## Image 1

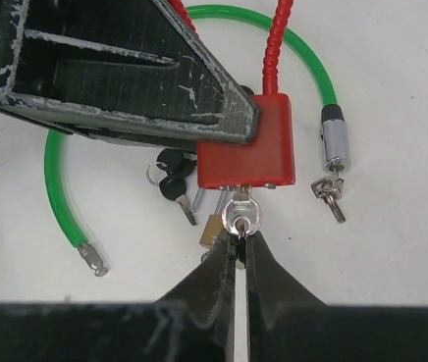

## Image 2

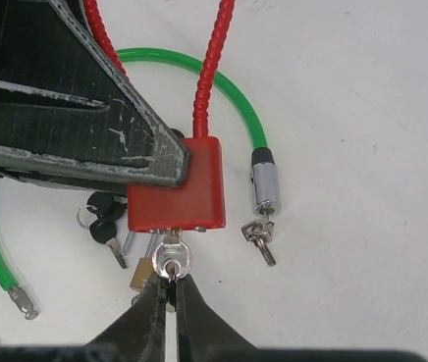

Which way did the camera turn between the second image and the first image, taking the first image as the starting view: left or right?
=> right
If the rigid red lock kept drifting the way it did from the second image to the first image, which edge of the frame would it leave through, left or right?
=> right
